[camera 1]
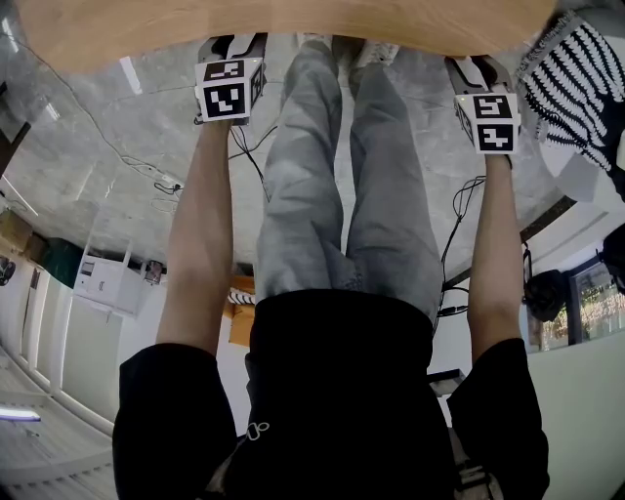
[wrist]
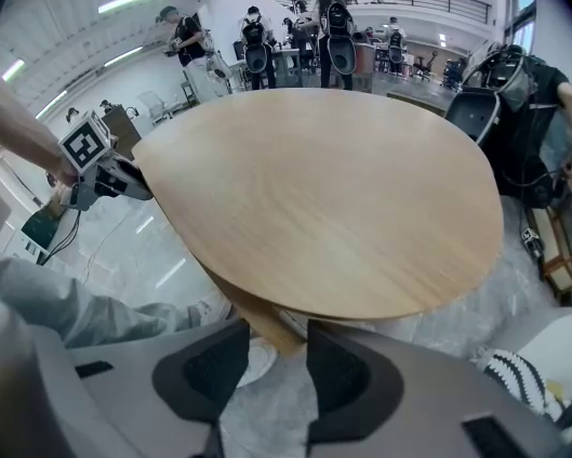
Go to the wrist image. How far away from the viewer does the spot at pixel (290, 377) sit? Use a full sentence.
The spot at pixel (290, 377) appears at a camera distance of 35.2 centimetres.

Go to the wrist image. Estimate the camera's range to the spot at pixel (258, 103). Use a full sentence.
Seen from the camera, the spot at pixel (258, 103) lies at a depth of 34.3 centimetres.

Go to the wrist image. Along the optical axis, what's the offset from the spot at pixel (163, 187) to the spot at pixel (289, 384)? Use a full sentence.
The additional distance from the camera to the spot at pixel (289, 384), beyond the spot at pixel (163, 187), is 18.0 centimetres.

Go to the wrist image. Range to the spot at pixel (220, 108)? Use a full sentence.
The camera is separated from the spot at pixel (220, 108) by 40.7 centimetres.

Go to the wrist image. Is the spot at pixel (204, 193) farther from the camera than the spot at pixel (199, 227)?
Yes

